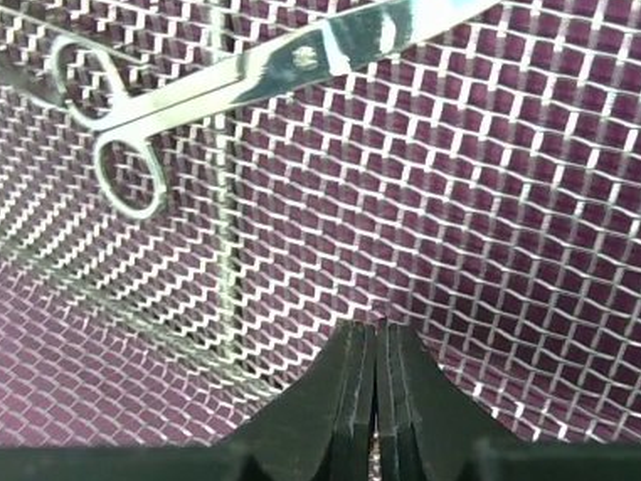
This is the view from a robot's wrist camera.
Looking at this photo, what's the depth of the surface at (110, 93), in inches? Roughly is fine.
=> Close to 7 in.
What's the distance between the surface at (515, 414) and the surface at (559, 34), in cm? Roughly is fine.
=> It's about 8 cm.
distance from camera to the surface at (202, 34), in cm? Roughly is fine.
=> Roughly 15 cm.
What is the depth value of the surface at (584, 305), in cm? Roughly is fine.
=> Depth: 12 cm.
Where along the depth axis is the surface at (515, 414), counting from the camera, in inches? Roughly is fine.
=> Maybe 6 in.
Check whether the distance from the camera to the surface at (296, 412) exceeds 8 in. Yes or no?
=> no
